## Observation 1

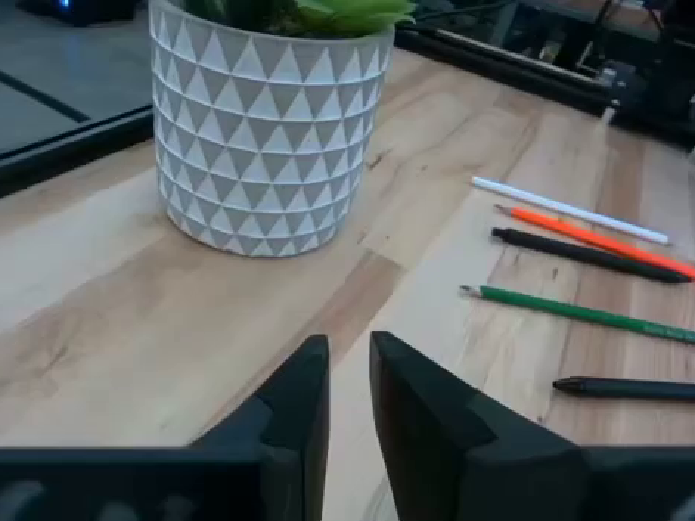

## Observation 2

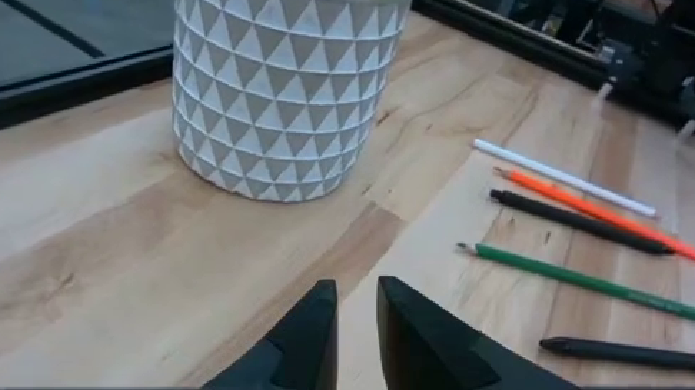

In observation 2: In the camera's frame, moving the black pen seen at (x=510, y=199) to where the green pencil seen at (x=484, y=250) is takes 3.9 centimeters to the left, 3.5 centimeters down and 5.3 centimeters back.
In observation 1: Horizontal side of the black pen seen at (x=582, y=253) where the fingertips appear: left
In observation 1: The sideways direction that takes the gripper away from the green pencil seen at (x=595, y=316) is left.
